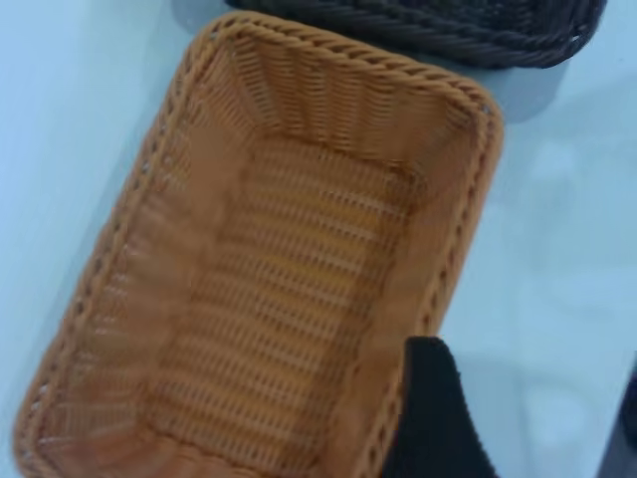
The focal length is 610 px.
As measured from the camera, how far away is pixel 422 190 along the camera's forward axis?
0.426 m

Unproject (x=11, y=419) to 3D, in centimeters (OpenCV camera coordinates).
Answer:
(-22.3, 12.3, 43.8)

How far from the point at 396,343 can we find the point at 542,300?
5.42 inches

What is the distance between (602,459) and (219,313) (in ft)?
0.891

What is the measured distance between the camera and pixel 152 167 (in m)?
0.363

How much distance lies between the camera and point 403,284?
381 mm

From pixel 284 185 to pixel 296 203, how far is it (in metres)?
0.016

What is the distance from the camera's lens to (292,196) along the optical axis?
1.435 feet

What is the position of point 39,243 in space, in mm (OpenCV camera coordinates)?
(-215, -2, 463)

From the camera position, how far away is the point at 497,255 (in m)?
0.429

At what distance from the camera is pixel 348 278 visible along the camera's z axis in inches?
16.55

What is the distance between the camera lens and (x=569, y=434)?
401 millimetres

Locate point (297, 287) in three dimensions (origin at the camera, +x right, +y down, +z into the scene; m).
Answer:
(-0.019, 0.028, 0.422)

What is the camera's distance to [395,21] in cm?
39.2

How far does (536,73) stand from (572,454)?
0.880ft

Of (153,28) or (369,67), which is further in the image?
(153,28)

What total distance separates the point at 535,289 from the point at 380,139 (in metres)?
0.148

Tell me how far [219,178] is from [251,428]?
0.564 feet

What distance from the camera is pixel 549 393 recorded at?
40.7cm
